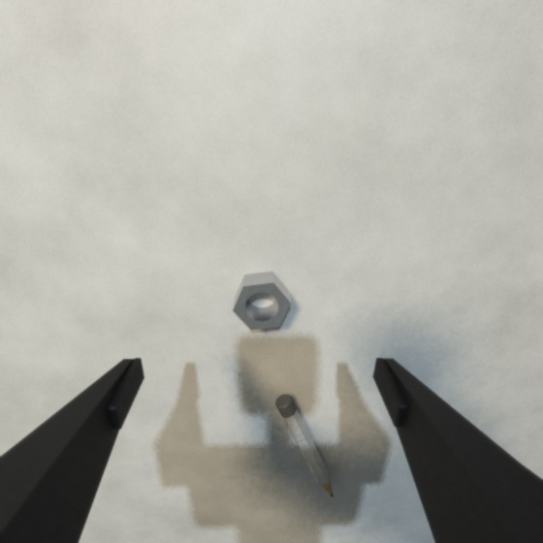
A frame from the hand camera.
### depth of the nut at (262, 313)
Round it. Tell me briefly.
Its depth is about 17 cm.

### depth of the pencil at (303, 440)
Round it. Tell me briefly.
Its depth is about 21 cm.

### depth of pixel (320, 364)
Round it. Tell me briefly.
Its depth is about 20 cm.

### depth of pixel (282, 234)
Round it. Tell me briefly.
Its depth is about 16 cm.

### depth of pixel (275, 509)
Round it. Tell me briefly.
Its depth is about 26 cm.

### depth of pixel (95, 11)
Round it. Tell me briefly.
Its depth is about 12 cm.

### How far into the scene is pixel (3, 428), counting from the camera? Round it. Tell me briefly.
Estimated at 21 cm.

